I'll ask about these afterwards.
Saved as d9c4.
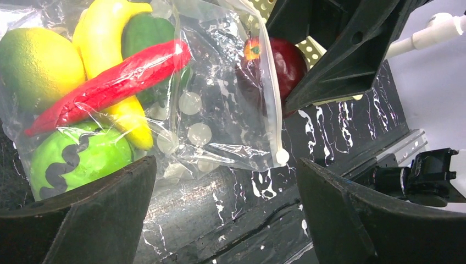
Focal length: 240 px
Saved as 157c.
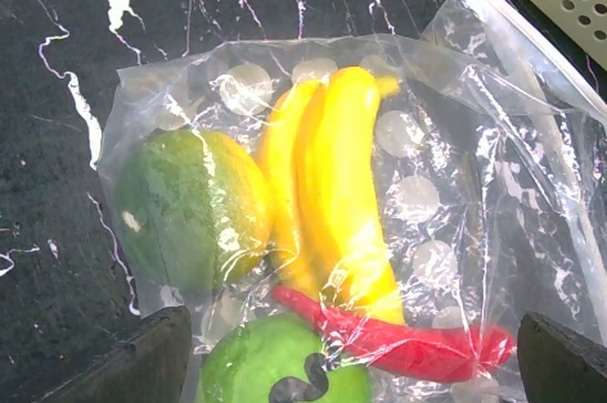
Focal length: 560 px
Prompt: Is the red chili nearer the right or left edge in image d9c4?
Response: left

